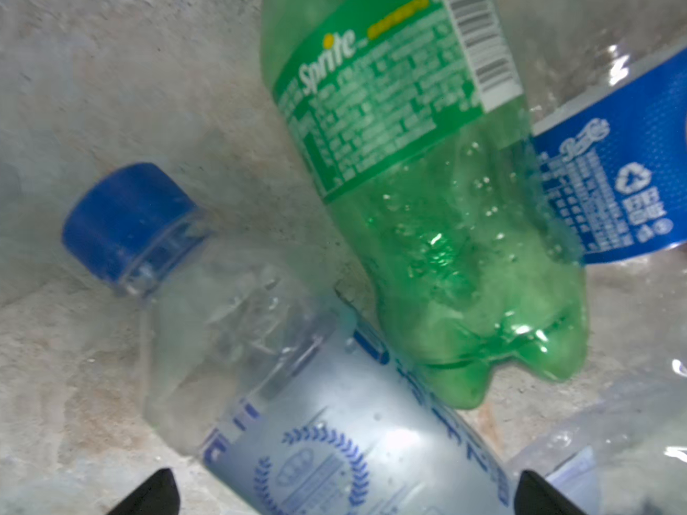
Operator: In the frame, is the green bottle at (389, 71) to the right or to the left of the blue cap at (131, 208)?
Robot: Right
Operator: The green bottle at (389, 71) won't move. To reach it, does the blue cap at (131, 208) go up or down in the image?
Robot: Up
